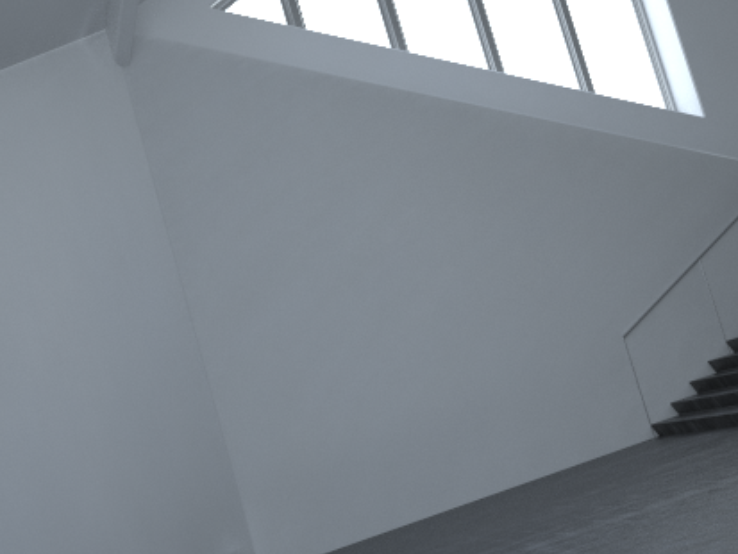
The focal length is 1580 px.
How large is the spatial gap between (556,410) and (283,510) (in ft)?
11.9

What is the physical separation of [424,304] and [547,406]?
1935mm

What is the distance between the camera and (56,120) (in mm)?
15598

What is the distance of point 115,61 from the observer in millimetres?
17072

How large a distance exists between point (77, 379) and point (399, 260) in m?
4.74

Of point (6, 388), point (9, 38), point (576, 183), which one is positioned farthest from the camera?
point (576, 183)

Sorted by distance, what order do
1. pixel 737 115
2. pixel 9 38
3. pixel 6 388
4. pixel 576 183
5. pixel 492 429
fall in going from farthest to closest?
pixel 737 115 > pixel 576 183 > pixel 492 429 > pixel 9 38 > pixel 6 388

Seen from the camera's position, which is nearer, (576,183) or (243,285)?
(243,285)

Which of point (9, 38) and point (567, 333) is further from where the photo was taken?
point (567, 333)

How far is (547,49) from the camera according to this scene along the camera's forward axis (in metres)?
20.4

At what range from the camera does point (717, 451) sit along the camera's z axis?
571 inches

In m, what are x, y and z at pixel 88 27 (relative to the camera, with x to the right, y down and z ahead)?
(-2.91, -2.60, 16.64)

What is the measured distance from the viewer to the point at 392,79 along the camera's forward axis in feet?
61.0

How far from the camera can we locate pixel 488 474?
18.1 meters

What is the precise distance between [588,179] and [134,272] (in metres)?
6.18

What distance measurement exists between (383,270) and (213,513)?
3484mm

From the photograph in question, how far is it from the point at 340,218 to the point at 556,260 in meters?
2.85

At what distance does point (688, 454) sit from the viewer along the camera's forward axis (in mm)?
15093

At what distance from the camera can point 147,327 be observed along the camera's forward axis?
16048 mm

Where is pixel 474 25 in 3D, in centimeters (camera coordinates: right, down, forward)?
(134, -319, 1995)

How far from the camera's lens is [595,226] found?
19414 millimetres

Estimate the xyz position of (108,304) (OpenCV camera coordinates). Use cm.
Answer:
(-248, 25, 1548)
